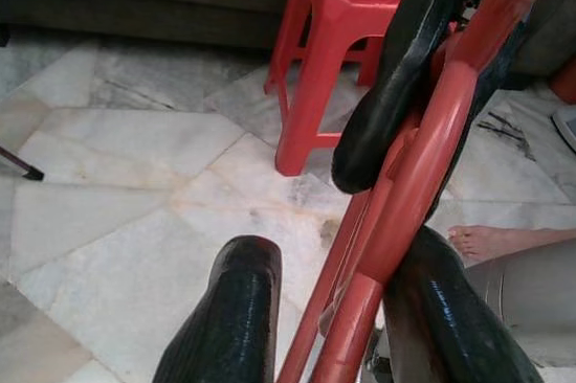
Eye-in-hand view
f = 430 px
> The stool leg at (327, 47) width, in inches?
2.7 inches
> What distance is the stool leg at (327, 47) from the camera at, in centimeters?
78.7 centimeters
